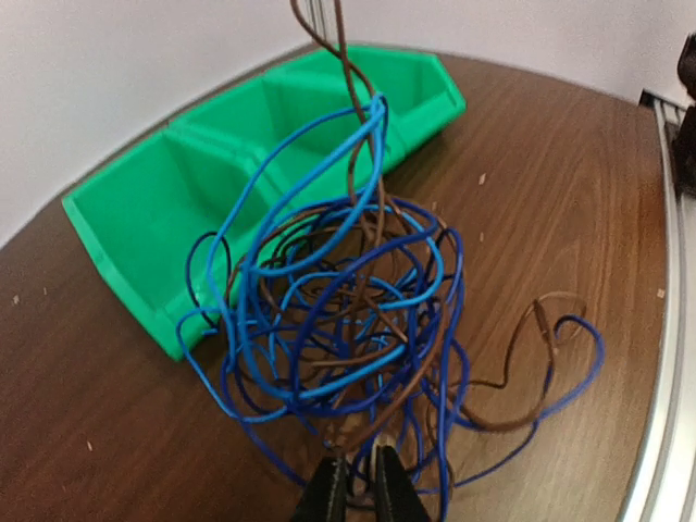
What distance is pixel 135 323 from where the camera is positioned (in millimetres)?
249

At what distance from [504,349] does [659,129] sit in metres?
0.450

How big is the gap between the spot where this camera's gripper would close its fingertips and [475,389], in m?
0.120

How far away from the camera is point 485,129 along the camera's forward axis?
37.5cm

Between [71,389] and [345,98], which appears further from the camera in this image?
[345,98]

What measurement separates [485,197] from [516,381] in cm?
16.6

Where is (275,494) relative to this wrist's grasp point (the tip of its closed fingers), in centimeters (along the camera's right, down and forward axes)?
(-4.4, 6.4, 7.2)

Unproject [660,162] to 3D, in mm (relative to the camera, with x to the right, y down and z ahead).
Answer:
(360, -130, 318)

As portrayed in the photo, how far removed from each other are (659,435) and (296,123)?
401 mm

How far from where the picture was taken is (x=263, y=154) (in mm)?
229

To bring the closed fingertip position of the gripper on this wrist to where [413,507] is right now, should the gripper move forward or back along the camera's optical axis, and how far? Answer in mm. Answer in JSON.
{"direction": "back", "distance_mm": 30}

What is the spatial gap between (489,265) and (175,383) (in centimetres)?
23.0

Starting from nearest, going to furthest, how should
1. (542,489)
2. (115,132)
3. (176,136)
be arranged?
(542,489) < (176,136) < (115,132)

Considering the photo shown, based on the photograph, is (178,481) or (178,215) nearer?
(178,481)

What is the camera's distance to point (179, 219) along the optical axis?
31.9 centimetres

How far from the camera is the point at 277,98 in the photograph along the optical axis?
1.122ft

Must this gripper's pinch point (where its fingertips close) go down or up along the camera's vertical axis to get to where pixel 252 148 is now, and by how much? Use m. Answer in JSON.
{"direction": "up", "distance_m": 0.136}

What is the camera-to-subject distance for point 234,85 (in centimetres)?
57.4

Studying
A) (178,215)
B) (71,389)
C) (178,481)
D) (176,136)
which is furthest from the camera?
(178,215)

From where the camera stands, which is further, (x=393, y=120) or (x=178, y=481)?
(x=393, y=120)

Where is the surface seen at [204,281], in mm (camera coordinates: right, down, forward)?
(-91, 5, 207)

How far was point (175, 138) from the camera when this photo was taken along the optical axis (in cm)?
27.3

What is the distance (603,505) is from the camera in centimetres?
13.5

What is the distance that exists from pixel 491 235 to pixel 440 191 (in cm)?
6.5

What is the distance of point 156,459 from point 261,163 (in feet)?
0.653

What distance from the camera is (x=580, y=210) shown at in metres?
0.277

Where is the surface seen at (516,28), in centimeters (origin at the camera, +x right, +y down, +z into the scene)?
(27.3, -41.7, 49.4)
